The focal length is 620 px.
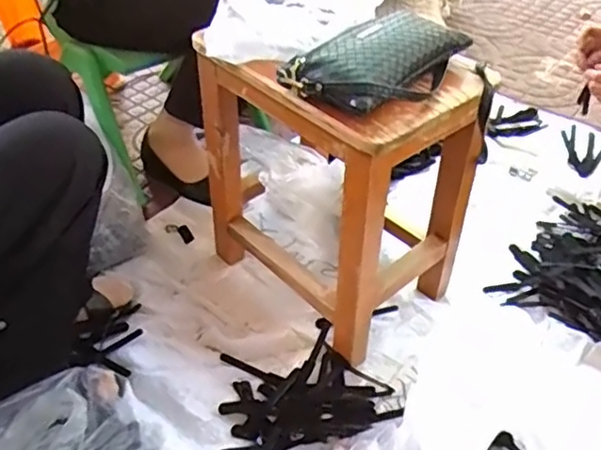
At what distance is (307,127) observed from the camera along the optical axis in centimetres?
66.9

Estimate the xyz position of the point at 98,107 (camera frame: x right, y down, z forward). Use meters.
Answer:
(-0.324, -0.188, 0.993)

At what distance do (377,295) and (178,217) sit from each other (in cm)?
43.2

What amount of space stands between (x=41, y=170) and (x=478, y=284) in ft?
2.183

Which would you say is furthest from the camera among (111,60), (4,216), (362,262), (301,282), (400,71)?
(111,60)

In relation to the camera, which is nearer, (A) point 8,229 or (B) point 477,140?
(A) point 8,229

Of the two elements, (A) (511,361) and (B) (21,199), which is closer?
(B) (21,199)

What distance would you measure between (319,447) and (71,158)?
1.393 ft

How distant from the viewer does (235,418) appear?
79.0 centimetres

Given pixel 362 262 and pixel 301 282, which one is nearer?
pixel 362 262

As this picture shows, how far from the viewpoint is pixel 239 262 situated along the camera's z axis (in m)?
1.003

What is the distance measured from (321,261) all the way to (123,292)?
1.023ft

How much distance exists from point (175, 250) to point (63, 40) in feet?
1.310

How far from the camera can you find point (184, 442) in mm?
769

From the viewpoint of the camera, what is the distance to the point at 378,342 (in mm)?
892

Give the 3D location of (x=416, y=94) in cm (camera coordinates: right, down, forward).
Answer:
(12.3, -13.8, 65.3)

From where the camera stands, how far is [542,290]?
0.932 m

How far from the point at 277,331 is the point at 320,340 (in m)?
0.064

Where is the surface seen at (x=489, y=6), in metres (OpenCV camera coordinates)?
(0.514, -0.596, 1.688)

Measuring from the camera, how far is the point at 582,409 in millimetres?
812

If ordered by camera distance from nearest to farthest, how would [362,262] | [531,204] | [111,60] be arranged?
[362,262] → [111,60] → [531,204]

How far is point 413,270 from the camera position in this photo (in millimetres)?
837

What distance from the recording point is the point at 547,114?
4.192 feet
